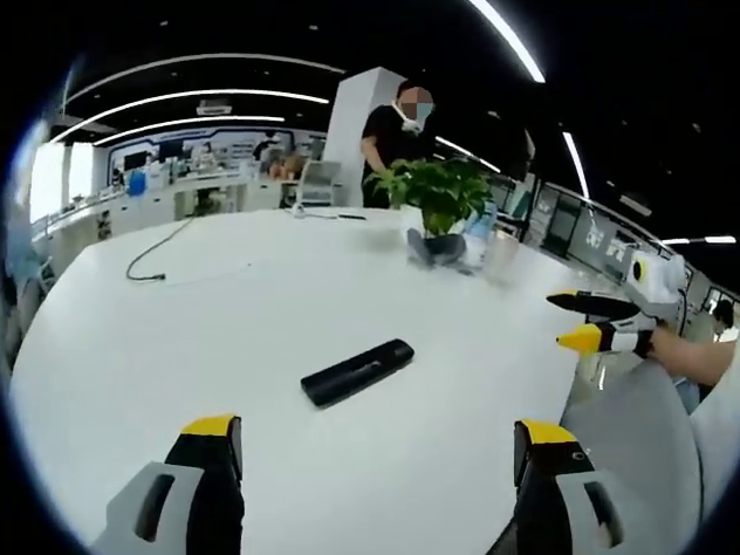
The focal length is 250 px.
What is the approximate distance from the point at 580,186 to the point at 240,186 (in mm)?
5868

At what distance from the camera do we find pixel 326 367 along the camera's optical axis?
280 mm

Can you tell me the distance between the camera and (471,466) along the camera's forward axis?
174 mm

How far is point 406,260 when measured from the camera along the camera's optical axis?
0.653m

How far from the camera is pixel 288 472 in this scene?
154 millimetres

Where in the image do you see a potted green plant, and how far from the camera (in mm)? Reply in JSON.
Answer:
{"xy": [439, 196], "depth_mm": 649}

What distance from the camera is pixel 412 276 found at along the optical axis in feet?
1.838

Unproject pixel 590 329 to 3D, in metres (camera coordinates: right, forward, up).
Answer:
(0.225, 0.174, -0.048)

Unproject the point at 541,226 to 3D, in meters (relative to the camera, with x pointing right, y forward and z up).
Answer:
(4.095, 4.852, 1.318)

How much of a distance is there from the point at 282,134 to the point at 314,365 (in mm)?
5211

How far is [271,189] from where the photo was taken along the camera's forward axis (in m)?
2.342

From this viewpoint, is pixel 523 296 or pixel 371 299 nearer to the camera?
pixel 371 299

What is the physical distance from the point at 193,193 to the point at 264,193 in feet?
5.212

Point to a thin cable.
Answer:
(158, 276)

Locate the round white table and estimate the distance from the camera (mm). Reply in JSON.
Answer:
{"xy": [228, 336], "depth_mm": 292}

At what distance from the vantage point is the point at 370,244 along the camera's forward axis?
731 mm

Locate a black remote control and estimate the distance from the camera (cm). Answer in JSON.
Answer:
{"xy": [357, 371], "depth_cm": 26.5}

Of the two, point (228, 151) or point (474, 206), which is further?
point (228, 151)

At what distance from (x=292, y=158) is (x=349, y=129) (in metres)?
0.868

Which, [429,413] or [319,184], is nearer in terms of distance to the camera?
[429,413]

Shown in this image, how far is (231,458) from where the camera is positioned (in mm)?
62
